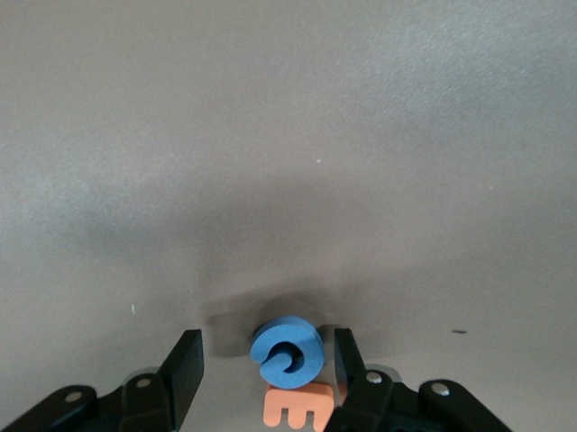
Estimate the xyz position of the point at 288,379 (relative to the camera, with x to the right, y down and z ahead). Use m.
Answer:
(-0.001, 0.074, 0.158)

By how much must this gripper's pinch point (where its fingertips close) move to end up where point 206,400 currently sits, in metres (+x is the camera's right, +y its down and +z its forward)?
(-0.030, 0.030, 0.006)

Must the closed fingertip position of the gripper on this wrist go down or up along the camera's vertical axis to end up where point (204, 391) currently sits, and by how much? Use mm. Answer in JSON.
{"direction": "down", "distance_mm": 26}

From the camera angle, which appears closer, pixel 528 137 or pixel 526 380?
pixel 528 137

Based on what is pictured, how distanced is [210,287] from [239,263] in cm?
1.8

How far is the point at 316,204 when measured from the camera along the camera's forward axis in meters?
0.15

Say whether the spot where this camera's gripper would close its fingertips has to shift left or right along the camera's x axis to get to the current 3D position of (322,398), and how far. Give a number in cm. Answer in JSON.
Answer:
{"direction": "right", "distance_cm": 2.5}

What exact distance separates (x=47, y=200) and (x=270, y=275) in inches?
4.17

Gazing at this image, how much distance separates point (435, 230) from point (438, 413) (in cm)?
7.5

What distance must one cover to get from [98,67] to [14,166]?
0.193 ft

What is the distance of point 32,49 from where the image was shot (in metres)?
0.14

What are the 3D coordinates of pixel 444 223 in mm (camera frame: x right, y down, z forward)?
(65, 3, 147)

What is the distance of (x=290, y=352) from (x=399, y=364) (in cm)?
5.1

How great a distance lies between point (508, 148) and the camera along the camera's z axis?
13.9 centimetres

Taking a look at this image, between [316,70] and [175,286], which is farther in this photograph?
[175,286]

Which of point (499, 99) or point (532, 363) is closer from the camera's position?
point (499, 99)

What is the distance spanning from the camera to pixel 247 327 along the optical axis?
0.16 metres

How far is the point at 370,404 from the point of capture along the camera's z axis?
3.85 inches

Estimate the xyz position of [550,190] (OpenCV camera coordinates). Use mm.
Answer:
(107, -11, 142)

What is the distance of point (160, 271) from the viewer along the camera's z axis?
6.24 inches

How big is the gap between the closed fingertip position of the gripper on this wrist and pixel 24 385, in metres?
0.13

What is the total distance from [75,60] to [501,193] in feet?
0.60

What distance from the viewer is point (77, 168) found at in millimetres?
151

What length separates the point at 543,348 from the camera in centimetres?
15.5

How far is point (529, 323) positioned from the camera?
0.15 meters
